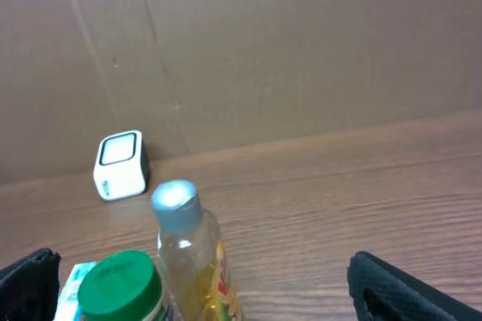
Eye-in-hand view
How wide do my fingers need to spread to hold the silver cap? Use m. It measures about 0.03 m.
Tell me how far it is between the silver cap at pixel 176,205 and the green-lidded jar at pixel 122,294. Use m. They're about 0.10 m apart.
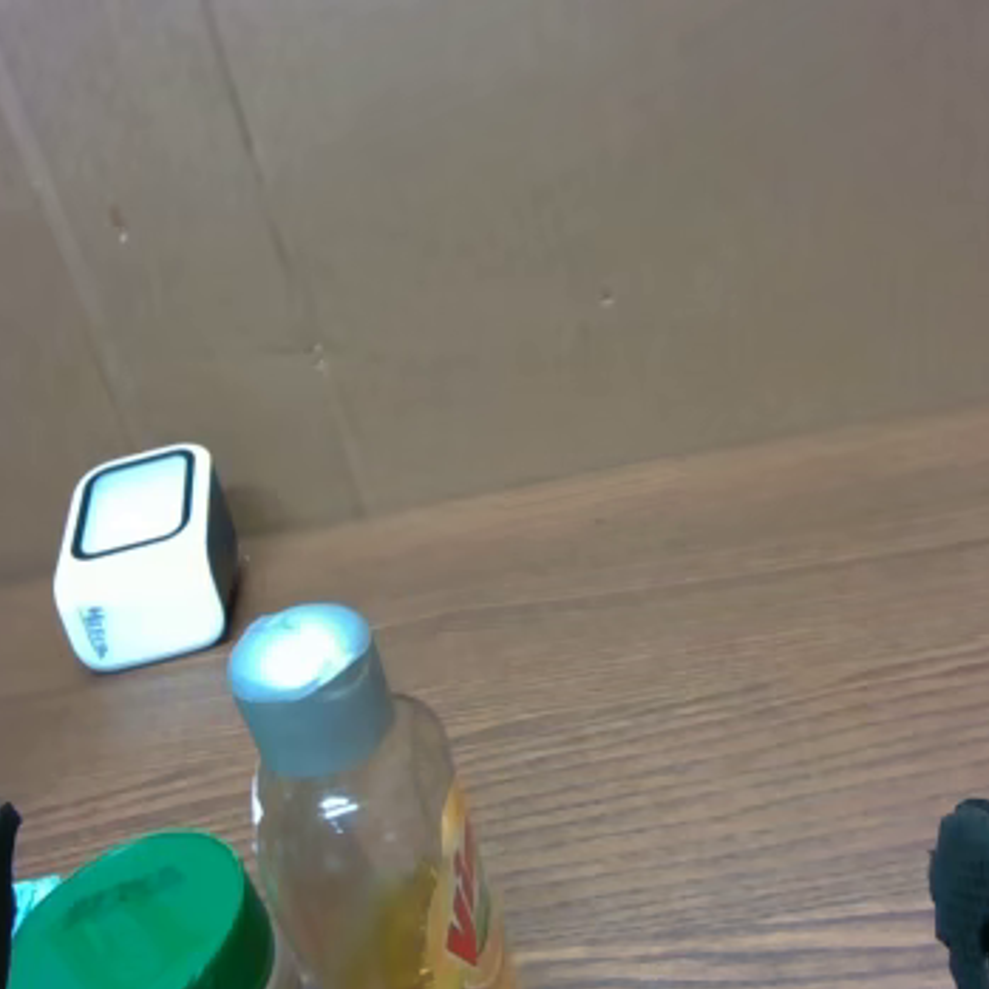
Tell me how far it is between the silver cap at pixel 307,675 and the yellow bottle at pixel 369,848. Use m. They're about 0.04 m apart.
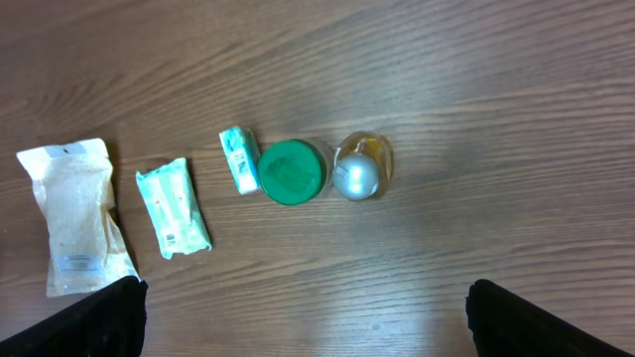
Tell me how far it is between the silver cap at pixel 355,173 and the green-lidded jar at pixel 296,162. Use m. They're about 0.11 m apart.
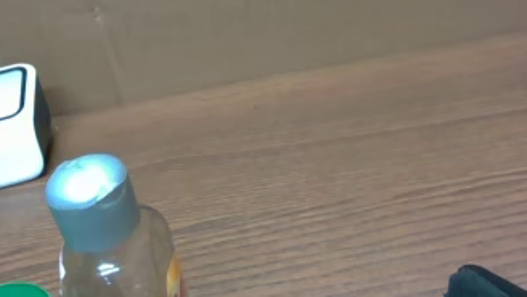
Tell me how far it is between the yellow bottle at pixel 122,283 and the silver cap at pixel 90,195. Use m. They're about 0.04 m apart.
